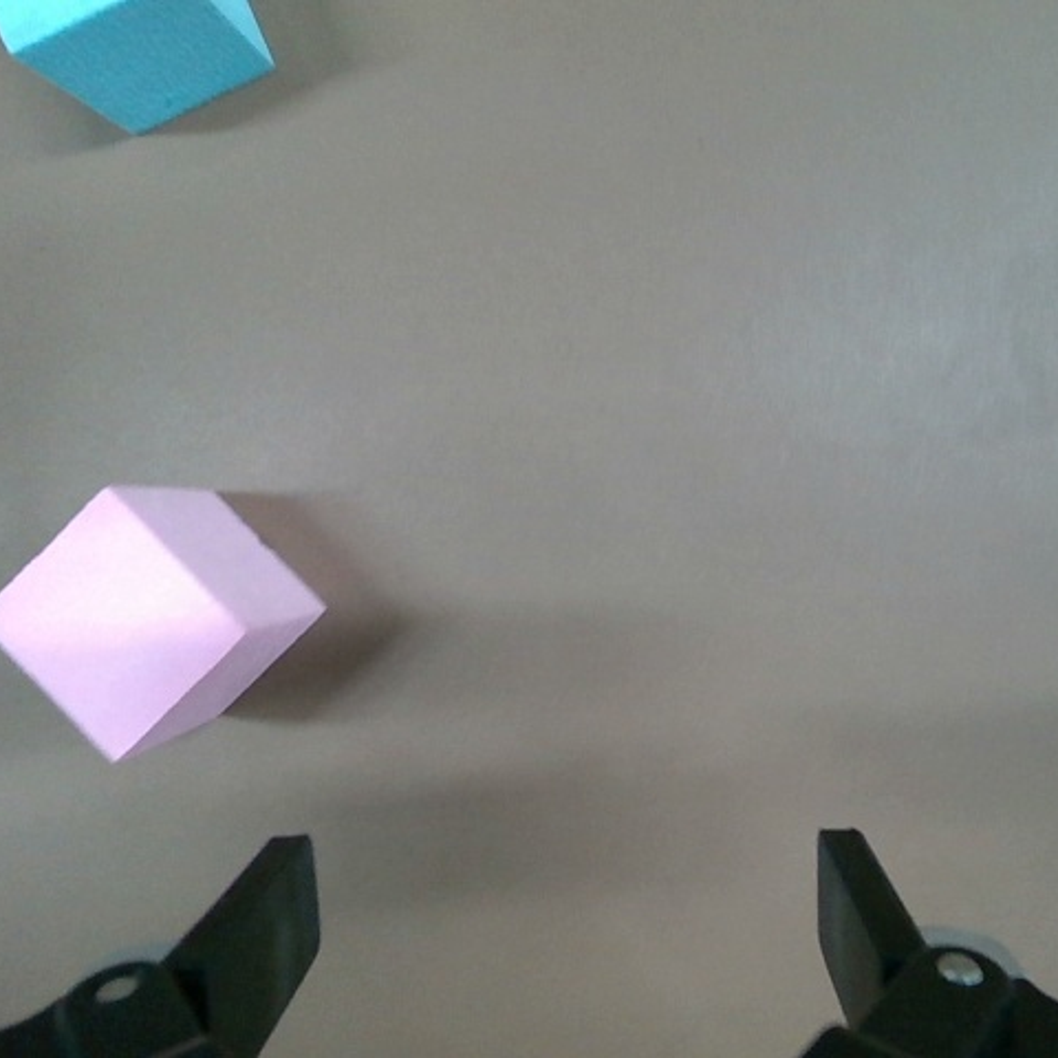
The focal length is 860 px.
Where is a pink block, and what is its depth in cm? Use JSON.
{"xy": [153, 607], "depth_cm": 25.2}
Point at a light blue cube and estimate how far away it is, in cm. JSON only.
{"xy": [144, 60], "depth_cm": 27.4}
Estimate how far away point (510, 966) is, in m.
0.311
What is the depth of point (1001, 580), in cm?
29.4
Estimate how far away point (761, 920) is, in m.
0.304
